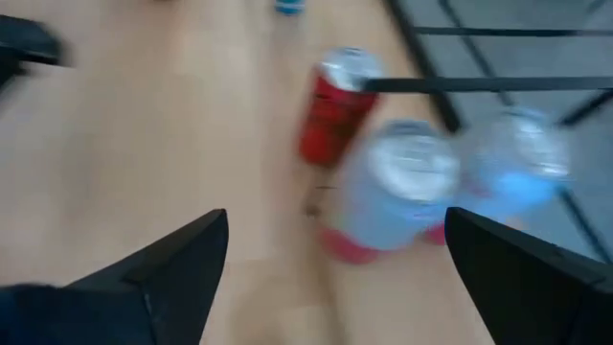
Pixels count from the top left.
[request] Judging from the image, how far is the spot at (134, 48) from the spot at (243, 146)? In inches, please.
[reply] Approximately 8 in
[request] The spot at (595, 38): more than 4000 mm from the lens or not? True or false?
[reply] False
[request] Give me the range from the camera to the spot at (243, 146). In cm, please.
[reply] Approximately 35 cm
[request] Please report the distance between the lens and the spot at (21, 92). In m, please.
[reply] Approximately 0.34 m
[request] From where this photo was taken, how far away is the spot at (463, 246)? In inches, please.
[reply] Approximately 4 in
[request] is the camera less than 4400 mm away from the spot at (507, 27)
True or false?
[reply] True
